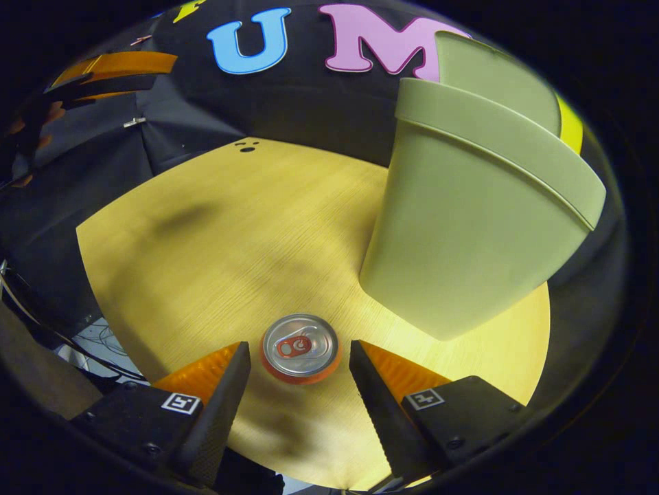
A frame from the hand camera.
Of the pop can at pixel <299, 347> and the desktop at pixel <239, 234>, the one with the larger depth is the desktop.
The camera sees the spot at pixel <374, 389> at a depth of 3 inches.
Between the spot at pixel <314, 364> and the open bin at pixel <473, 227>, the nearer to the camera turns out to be the spot at pixel <314, 364>.
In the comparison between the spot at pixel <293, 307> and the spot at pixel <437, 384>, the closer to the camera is the spot at pixel <437, 384>.
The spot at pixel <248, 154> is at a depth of 24 inches.
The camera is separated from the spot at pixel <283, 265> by 12 inches.
